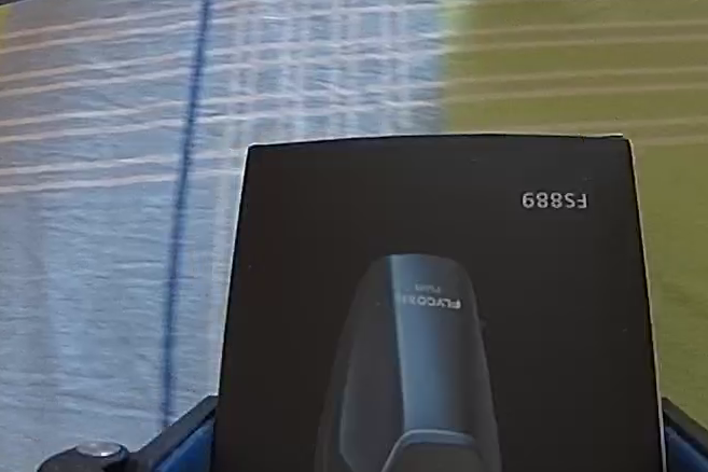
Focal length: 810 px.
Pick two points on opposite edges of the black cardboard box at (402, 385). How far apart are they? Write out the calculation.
Physical span ≈ 7.4 cm
Endpoints: (220, 386), (657, 384)
Span in the image = √((657 − 220)² + (386 − 384)²) = 437 px
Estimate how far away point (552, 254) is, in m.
0.141
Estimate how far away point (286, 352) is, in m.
0.135
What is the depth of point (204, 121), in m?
0.219
